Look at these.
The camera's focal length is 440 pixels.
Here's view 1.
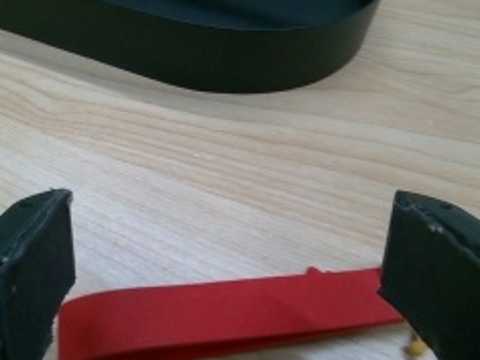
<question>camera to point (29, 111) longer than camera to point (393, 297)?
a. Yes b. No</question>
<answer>a.</answer>
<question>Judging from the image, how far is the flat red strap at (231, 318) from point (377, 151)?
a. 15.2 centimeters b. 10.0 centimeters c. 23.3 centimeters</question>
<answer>b.</answer>
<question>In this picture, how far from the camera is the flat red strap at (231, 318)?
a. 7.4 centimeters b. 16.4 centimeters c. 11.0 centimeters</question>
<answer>c.</answer>
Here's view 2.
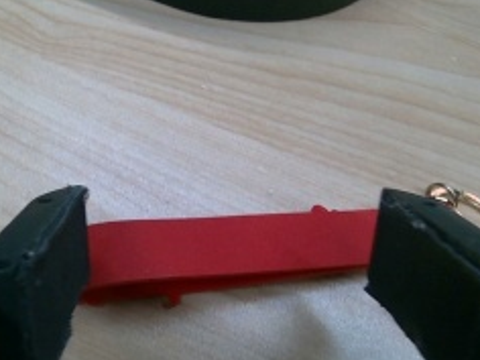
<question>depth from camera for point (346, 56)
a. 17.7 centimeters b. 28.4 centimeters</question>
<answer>a.</answer>
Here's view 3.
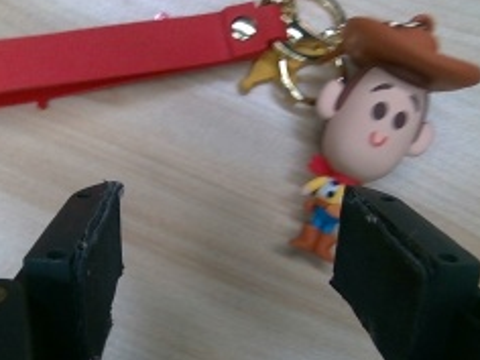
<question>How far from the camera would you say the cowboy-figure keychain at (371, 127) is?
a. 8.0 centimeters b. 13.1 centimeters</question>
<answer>b.</answer>
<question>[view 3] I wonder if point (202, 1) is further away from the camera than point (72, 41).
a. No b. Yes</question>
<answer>b.</answer>
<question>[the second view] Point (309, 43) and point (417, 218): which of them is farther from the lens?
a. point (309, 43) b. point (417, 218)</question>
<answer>a.</answer>
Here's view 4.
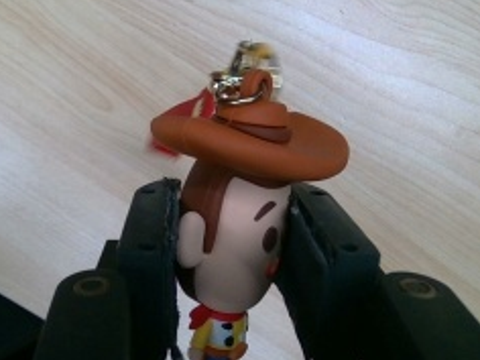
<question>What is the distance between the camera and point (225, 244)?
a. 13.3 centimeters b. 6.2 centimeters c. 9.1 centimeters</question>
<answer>c.</answer>
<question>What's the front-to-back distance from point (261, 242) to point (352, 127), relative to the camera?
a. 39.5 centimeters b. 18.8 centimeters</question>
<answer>b.</answer>
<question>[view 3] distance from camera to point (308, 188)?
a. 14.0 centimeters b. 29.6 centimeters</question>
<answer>a.</answer>
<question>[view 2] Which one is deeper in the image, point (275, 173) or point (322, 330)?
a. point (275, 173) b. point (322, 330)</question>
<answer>a.</answer>
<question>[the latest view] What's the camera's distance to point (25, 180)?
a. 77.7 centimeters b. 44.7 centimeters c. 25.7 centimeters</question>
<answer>c.</answer>
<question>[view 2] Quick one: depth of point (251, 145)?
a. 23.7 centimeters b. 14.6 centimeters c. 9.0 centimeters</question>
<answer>b.</answer>
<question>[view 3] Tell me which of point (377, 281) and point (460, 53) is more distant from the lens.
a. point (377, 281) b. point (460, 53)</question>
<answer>b.</answer>
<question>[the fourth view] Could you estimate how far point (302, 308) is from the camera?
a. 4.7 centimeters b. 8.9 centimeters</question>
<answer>b.</answer>
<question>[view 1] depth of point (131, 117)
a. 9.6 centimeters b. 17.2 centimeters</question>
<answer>b.</answer>
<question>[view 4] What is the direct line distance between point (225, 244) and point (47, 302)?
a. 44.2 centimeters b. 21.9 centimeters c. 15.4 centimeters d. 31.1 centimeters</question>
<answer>b.</answer>
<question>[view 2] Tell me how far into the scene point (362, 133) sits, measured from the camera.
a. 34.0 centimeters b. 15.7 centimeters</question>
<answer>b.</answer>
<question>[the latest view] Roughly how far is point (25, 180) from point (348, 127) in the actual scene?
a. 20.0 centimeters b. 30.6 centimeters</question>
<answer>a.</answer>
